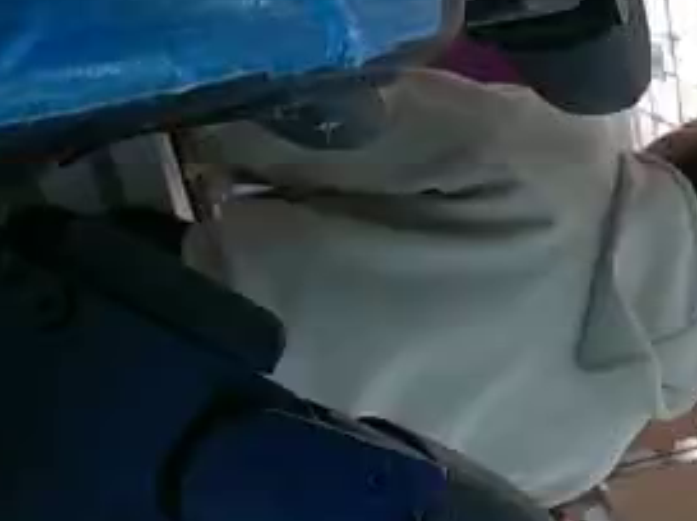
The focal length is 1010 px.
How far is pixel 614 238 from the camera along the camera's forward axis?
0.881m

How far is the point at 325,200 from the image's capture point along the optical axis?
2.919 feet

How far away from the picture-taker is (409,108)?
880 millimetres

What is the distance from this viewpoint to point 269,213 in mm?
887

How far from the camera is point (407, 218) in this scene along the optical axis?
0.880 meters

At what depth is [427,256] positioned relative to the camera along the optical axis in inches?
34.10

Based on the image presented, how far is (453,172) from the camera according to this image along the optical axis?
0.873 meters

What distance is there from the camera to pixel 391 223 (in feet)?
2.881

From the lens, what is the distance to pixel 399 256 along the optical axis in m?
0.866
